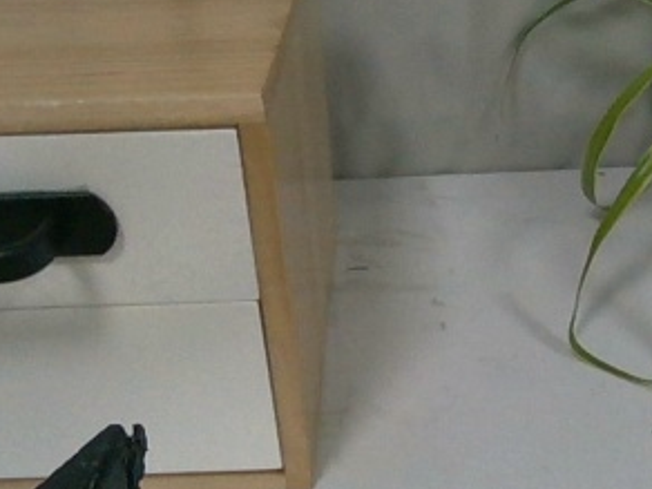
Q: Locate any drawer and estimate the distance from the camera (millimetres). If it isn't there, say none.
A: (181, 181), 346 mm
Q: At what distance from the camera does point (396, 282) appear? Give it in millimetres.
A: approximately 597 mm
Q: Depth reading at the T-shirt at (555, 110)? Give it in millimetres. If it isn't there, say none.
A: none
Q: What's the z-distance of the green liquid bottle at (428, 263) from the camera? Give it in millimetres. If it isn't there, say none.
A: none
